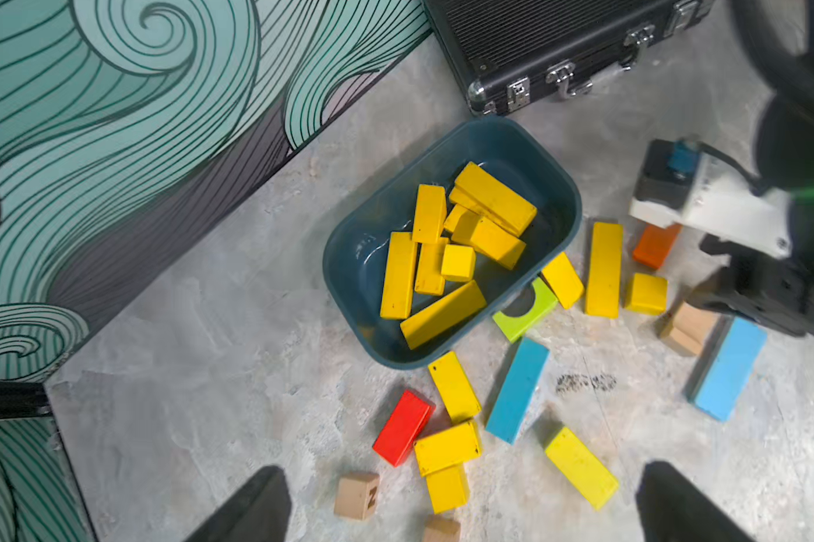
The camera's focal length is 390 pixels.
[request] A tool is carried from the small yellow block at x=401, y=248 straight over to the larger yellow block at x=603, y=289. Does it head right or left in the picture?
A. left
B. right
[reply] B. right
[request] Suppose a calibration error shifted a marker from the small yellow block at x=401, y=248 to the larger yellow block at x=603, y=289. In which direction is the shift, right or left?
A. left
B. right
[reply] B. right
